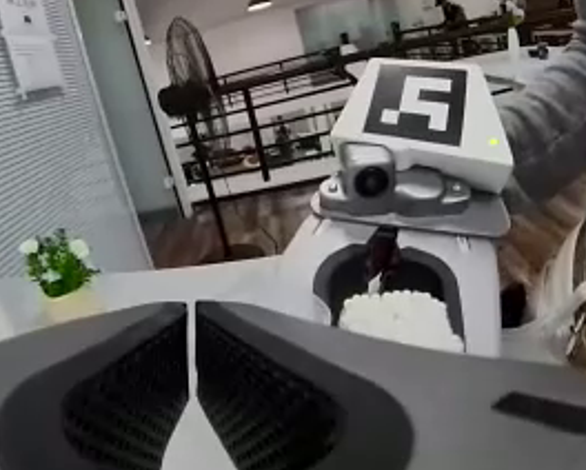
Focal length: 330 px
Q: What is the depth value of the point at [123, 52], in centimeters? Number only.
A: 209
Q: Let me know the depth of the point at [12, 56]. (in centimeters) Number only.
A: 80
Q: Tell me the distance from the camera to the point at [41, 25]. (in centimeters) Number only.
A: 95
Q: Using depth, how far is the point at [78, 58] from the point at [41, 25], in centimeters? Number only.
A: 34
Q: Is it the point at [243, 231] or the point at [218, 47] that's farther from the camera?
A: point at [218, 47]
